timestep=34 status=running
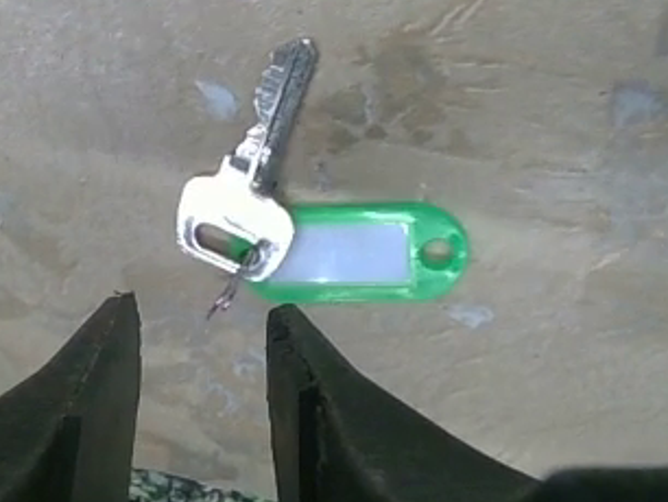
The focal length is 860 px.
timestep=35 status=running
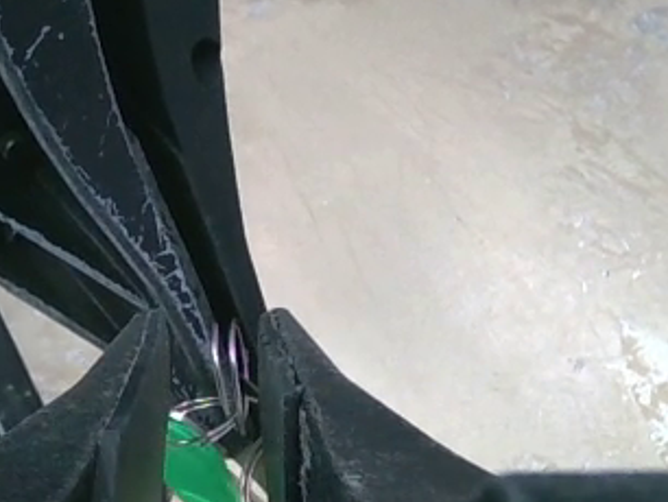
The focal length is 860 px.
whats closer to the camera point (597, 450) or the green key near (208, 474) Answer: The green key near (208, 474).
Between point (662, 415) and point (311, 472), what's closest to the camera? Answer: Point (311, 472).
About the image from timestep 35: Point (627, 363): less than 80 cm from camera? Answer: Yes.
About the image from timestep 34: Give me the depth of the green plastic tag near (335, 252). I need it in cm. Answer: 18 cm.
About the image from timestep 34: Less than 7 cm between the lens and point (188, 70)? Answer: No.
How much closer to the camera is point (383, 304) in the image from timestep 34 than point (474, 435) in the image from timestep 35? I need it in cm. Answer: 23 cm.
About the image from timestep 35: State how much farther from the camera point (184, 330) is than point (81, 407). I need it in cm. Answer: 7 cm.
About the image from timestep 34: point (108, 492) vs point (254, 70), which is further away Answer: Point (254, 70).
